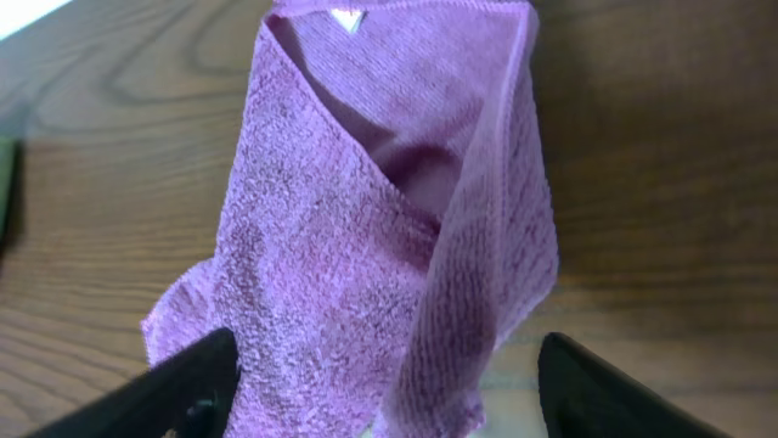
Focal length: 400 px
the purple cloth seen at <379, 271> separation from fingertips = 60 mm.
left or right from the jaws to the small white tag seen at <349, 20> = Left.
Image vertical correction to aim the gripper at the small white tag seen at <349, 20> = Up.
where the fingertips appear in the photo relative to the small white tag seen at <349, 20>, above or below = Below.
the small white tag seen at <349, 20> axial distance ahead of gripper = 158 mm.
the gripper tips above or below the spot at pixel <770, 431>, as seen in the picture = Above.
